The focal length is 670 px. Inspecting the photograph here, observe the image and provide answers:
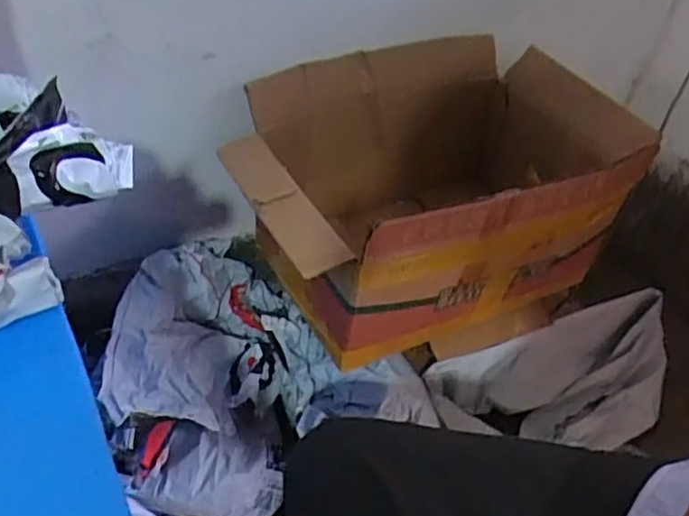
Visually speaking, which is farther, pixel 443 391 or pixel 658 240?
pixel 658 240

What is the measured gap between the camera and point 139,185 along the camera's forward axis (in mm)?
918

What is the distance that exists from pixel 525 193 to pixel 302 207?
0.245m

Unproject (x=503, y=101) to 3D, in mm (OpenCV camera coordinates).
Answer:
(248, -244, 1041)

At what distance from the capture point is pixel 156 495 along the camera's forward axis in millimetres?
901

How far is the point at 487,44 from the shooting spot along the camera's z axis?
3.626ft

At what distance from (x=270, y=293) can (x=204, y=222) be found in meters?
0.165

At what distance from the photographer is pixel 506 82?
39.88 inches

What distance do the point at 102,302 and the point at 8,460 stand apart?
2.023ft

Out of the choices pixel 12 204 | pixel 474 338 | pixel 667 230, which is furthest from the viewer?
pixel 667 230

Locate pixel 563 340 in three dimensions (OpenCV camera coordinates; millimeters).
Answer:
(356, 135, 1091)

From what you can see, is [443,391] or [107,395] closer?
[107,395]

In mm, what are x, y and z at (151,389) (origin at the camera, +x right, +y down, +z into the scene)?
(-253, 172, 868)

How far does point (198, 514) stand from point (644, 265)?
948mm

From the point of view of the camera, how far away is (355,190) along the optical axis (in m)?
1.115

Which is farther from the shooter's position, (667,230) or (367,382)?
(667,230)

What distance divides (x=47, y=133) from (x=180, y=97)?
1.704 feet

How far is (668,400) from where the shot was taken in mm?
1241

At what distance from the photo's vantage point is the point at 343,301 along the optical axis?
0.762 metres

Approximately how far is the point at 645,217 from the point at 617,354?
31.4 centimetres

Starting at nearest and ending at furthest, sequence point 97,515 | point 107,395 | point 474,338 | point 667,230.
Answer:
point 97,515, point 107,395, point 474,338, point 667,230

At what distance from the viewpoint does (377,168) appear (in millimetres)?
1082

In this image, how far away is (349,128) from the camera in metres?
0.961
